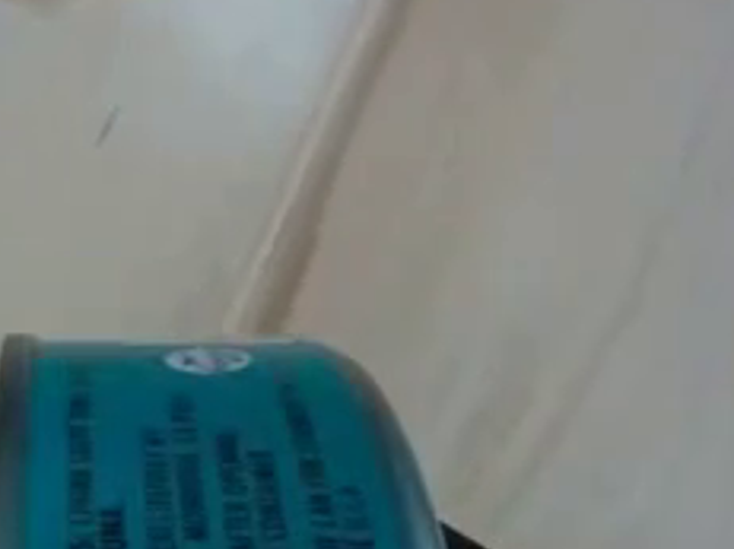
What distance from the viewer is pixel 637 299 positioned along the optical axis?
0.653 ft

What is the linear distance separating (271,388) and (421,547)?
1.9 centimetres

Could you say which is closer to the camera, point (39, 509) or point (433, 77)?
point (39, 509)

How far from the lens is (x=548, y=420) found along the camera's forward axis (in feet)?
0.613

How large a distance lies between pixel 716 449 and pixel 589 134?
0.061 metres

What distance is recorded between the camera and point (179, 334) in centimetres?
17.8

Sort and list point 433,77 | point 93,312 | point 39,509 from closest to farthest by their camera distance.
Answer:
point 39,509, point 93,312, point 433,77

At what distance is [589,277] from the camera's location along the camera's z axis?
199 millimetres

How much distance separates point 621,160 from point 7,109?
4.47 inches

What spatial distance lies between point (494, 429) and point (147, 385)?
4.18 inches

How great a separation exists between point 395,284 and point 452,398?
0.074ft

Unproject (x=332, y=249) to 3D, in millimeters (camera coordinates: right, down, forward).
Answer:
(-7, -4, 190)

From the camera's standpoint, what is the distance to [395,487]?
8.2cm

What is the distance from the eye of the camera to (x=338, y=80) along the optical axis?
0.204 meters

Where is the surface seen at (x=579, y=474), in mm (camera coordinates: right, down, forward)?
(34, 34, 184)

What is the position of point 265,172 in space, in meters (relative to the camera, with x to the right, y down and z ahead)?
(-0.019, -0.019, 0.193)

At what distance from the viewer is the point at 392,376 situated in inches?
7.24

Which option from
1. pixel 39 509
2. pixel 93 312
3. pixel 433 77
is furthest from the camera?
pixel 433 77

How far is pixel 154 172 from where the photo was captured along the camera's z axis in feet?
0.619

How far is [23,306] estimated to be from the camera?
17.4cm

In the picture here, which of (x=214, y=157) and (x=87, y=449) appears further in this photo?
(x=214, y=157)

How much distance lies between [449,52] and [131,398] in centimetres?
14.1
